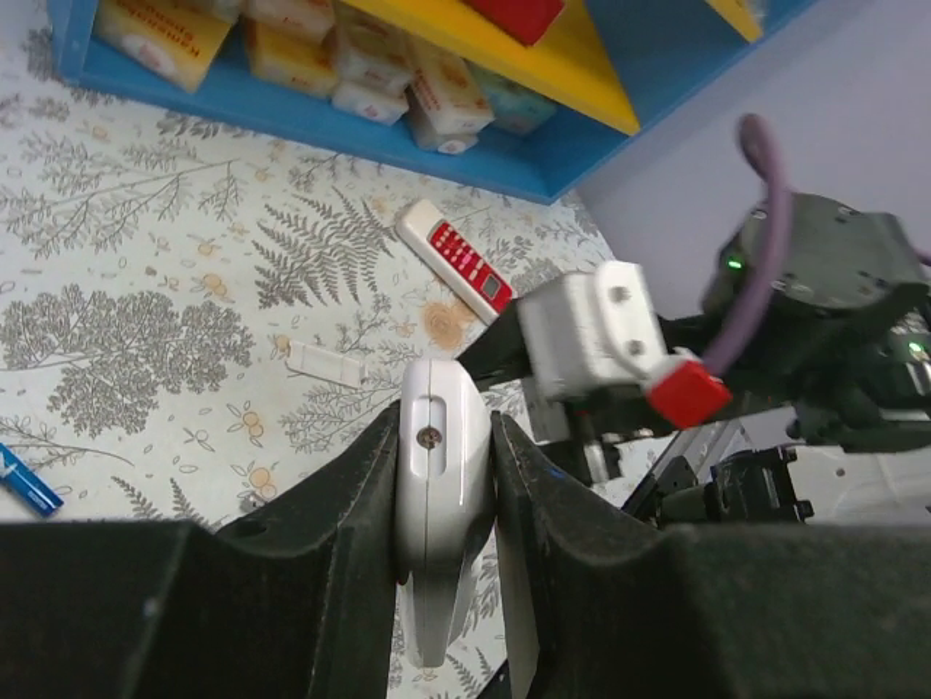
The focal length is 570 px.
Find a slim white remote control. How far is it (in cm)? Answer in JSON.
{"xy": [434, 481], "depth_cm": 11.2}
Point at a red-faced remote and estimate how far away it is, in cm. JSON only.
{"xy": [454, 259], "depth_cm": 51.5}
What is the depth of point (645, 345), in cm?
19.7
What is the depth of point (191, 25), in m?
0.393
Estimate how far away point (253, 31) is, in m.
0.441
